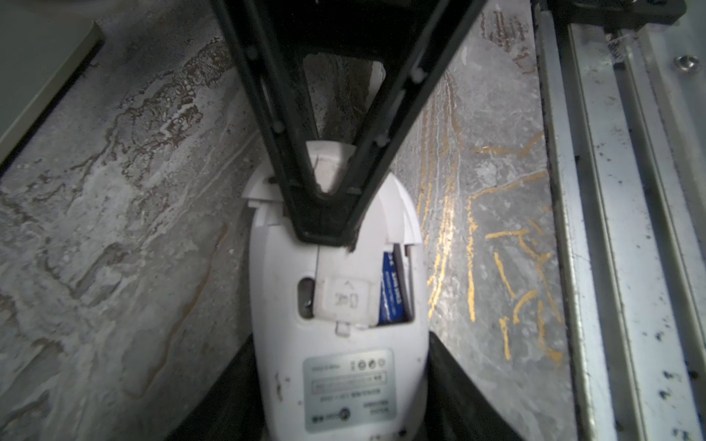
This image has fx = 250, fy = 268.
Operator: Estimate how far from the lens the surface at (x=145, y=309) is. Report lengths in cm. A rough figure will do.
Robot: 10 cm
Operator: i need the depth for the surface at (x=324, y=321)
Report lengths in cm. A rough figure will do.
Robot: 7 cm
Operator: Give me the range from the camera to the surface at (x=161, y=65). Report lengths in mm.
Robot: 149 mm
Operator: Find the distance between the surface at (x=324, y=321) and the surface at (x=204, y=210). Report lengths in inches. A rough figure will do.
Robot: 3 in
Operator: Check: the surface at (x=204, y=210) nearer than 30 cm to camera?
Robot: yes
